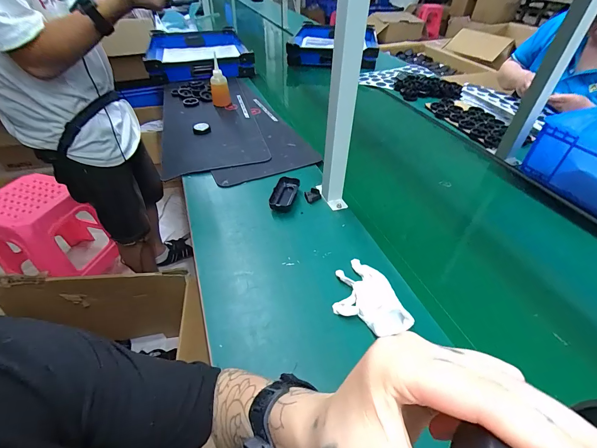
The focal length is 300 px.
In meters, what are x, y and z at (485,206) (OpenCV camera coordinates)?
(0.573, -0.054, 0.914)

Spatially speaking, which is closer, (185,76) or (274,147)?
(274,147)

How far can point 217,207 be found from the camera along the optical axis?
0.69 m

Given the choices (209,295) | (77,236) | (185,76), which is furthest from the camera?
(77,236)

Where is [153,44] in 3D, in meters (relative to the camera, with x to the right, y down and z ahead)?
(-0.860, -1.058, 1.768)

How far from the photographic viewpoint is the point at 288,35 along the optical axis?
89.40 inches

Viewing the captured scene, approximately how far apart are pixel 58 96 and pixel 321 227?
0.69 m

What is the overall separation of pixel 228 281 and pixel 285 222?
18.5cm

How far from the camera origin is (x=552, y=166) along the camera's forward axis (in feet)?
2.36

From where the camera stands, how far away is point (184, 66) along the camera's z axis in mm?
1240

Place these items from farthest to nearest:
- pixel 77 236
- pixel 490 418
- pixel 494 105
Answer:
pixel 77 236
pixel 494 105
pixel 490 418

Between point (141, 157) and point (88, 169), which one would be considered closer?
point (88, 169)

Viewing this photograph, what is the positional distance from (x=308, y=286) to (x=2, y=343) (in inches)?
15.57

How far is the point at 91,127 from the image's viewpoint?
0.78m

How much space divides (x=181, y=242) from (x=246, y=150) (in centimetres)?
83.0

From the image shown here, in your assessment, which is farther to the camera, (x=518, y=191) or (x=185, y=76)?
(x=185, y=76)

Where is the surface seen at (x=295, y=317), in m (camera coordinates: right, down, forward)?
(-0.005, 0.151, 0.482)

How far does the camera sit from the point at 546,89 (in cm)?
71.5

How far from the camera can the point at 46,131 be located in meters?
0.74

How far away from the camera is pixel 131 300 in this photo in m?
1.05

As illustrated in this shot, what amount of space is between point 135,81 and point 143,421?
7.509ft

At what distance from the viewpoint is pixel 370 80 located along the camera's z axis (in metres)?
1.37

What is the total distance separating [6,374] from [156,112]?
206.5 centimetres
